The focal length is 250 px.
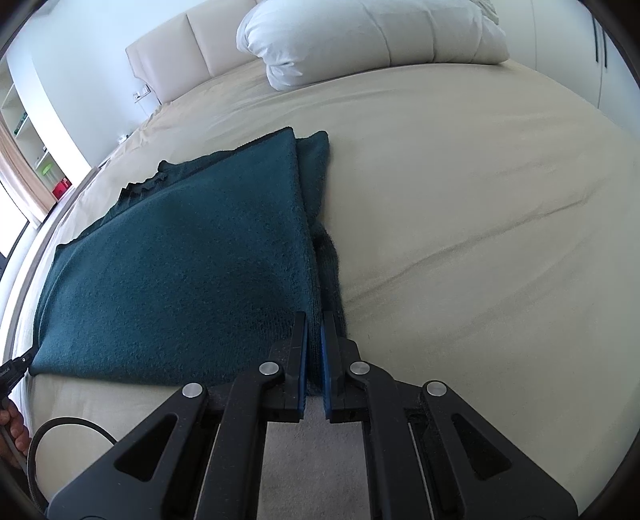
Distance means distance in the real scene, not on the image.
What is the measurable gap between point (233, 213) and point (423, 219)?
143mm

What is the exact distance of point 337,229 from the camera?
162 millimetres

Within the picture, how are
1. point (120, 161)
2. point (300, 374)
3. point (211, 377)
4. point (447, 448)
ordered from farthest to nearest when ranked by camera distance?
point (120, 161) > point (211, 377) > point (300, 374) > point (447, 448)

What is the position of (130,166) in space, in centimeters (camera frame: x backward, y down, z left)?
(-43.9, -21.9, 43.4)

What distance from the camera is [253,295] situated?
0.15 m

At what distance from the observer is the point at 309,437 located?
94 millimetres

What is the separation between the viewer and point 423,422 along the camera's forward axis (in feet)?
0.19

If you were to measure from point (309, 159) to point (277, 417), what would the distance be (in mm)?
207

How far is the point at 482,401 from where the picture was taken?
82 millimetres

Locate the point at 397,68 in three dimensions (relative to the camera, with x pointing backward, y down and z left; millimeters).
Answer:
(-344, -359, -159)

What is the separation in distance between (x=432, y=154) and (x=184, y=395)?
0.23 metres

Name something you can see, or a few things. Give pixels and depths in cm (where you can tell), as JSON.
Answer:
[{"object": "sweater", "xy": [192, 260], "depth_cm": 17.4}, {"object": "cable", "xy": [65, 421]}]

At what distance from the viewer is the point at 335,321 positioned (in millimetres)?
111

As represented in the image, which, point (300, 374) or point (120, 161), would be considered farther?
point (120, 161)

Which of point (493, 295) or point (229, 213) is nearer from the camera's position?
point (493, 295)

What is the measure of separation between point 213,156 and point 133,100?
2.12m

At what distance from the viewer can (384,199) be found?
16.8 centimetres

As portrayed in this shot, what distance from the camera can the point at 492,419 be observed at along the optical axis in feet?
0.24
